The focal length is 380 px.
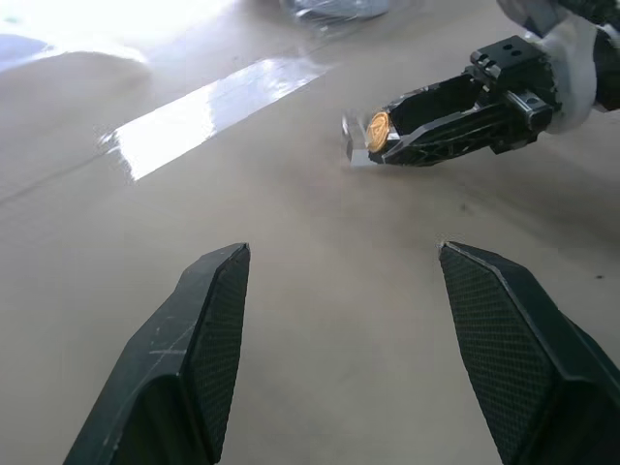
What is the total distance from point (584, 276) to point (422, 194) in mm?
98

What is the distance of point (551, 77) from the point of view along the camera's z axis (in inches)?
8.22

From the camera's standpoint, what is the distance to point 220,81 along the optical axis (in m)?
0.318

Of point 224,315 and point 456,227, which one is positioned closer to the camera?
point 224,315

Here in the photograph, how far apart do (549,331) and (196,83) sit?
319mm

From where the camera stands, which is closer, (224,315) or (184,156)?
(224,315)

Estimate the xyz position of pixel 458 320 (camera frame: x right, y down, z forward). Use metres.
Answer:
(0.037, 0.021, 0.094)

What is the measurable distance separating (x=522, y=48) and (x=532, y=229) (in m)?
0.103

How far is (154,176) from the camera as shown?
25.3 centimetres

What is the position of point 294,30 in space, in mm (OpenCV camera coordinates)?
(-16, -210, 391)

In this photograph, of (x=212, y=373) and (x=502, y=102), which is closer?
(x=212, y=373)

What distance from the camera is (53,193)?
0.798 feet

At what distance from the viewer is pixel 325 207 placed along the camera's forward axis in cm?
23.5

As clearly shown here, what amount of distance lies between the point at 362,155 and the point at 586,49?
5.20 inches

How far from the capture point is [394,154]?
0.231m

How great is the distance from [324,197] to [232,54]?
19.6 cm

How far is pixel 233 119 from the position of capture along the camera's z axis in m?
0.287

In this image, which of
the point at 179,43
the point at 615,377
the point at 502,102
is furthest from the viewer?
the point at 179,43

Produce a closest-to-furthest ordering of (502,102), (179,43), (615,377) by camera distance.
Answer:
(615,377), (502,102), (179,43)

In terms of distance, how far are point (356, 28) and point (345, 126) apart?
0.589ft

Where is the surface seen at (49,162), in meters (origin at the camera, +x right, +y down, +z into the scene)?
(-0.180, -0.050, 0.262)

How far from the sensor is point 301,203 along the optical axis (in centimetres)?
23.7

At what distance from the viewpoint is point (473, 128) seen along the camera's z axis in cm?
21.7
